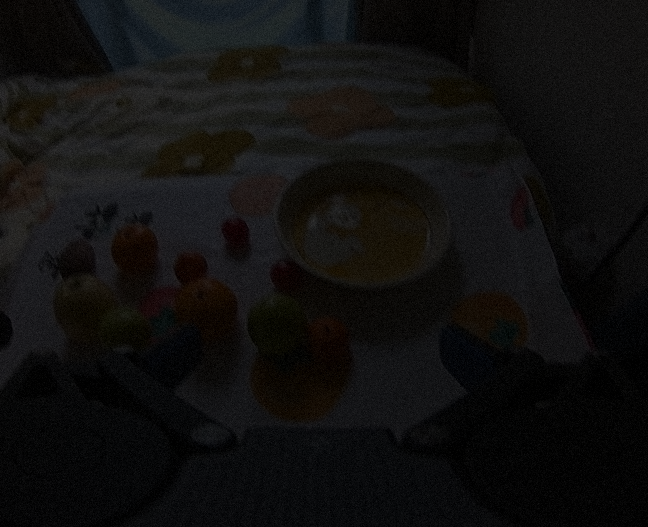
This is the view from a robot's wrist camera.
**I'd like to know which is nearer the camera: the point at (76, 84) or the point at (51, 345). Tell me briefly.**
It's the point at (51, 345).

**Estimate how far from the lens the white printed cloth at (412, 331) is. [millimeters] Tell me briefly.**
The white printed cloth at (412, 331) sits about 356mm away.

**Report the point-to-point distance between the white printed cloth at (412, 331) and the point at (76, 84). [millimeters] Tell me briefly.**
~1526mm

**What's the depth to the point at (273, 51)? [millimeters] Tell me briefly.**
Its depth is about 1174mm.

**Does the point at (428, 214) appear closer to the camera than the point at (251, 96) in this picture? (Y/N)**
Y.

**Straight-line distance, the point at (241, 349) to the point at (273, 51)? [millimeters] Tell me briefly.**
Just about 1188mm.

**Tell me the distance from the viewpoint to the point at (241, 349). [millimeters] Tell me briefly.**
I'd estimate 344mm.

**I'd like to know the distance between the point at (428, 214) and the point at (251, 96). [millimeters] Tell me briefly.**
That's roughly 796mm.

